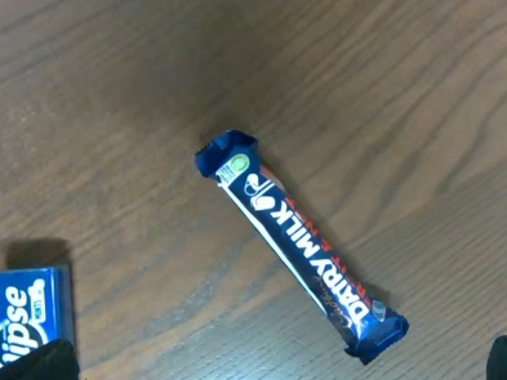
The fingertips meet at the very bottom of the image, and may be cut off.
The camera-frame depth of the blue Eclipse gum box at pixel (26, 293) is 22.3 centimeters.
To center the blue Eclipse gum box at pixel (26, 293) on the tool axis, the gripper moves 13.5 centimeters to the left and 5.8 centimeters down.
